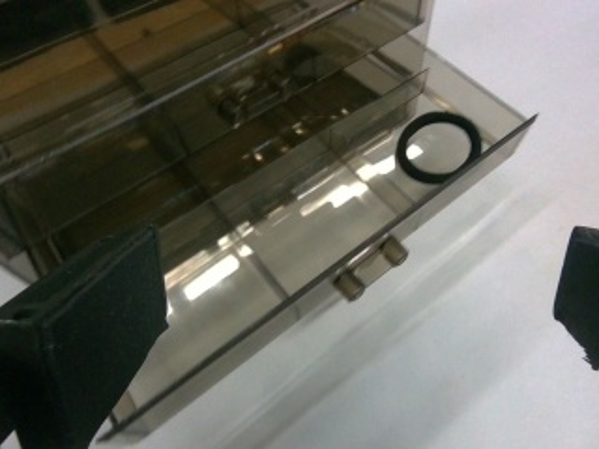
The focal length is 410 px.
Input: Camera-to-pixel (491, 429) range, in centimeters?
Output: 17.5
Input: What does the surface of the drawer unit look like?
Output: It is smooth, see-through, smoky-tinted plastic with shiny reflections.
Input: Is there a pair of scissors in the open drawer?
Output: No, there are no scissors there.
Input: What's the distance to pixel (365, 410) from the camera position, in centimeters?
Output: 18.4
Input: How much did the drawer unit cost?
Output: The photo can't tell me that.
